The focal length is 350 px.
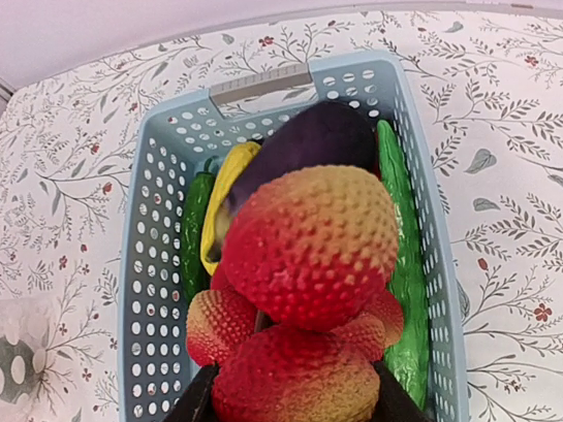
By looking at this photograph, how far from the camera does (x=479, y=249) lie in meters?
0.240

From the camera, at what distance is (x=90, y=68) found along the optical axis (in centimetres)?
49.2

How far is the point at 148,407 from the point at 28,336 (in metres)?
0.212

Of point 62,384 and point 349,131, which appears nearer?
point 349,131

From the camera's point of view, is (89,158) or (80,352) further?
(89,158)

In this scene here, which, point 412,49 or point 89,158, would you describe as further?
point 89,158

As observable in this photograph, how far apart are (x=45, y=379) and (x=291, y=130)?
0.385 metres

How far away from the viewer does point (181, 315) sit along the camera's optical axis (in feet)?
0.890

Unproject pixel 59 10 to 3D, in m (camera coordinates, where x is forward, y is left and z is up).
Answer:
(0.407, 0.346, 0.305)

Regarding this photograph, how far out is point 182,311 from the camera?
274 mm

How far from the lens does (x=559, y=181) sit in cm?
23.3

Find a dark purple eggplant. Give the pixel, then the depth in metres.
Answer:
[313,133], 0.225 metres

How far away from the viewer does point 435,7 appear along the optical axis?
0.332 m

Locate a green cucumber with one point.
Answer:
(403, 263)

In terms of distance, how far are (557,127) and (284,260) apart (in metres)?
0.320

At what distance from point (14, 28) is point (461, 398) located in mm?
746

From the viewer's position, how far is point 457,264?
0.242 meters

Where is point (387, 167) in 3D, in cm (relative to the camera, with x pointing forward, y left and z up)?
(23.2, -7.2, 2.9)

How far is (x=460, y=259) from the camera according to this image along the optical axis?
0.796 feet
